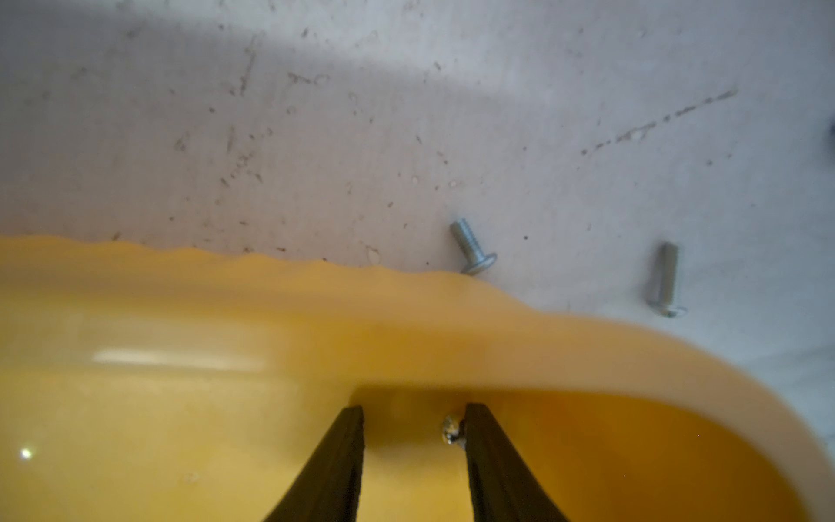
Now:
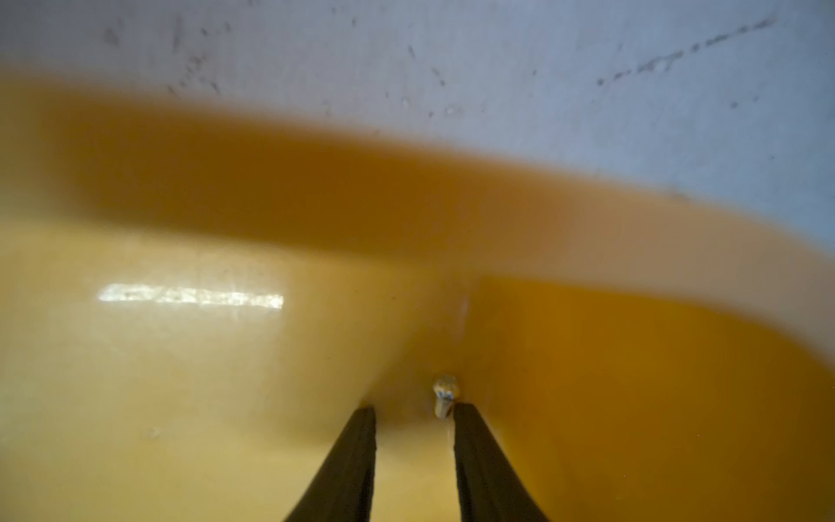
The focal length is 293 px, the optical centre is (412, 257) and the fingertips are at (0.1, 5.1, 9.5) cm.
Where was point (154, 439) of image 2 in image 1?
[193, 483]
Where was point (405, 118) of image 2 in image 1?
[415, 192]
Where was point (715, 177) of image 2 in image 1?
[700, 226]
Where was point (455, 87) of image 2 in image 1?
[457, 164]
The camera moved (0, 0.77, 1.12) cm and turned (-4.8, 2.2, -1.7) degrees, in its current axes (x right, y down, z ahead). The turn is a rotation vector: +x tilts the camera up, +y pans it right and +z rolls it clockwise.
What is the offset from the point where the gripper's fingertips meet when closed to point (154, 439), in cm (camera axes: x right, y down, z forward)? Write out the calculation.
In image 1: (193, 483)
Lens distortion: small
With the camera's turn undone = (193, 483) rotated by (4.8, -2.2, 1.7) degrees = (182, 446)
Disparity in x = 182 - 154 = 28 px
Pixels from centre = 182 - 412 = -230 px
Depth = (focal length * move right - pixels from centre * move ahead) / disparity = (293 * 0 - (-230) * 1.12) / 28 = (0 - (-257.6)) / 28 = 257.6 / 28 = 9.2 cm
Right of the camera ≈ -8.1 cm
Down from the camera ≈ 5.4 cm
From the fingertips = (right, down, depth) - fingertips = (-8.1, 5.4, 9.2) - (0.1, 5.1, 9.5) = (-8.2, 0.3, -0.3) cm
Is that point where the fingertips would close? no
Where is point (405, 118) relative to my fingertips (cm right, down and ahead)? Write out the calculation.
In image 1: (415, 192)
Lens distortion: small, but non-square pixels can throw off triangulation
Depth by eye ≈ 7.6 cm
Right of the camera ≈ -0.2 cm
Down from the camera ≈ -3.3 cm
From the fingertips = (right, down, depth) - fingertips = (-0.2, -3.3, 7.6) - (0.1, 5.1, 9.5) = (-0.3, -8.4, -1.9) cm
Is that point where the fingertips would close? no
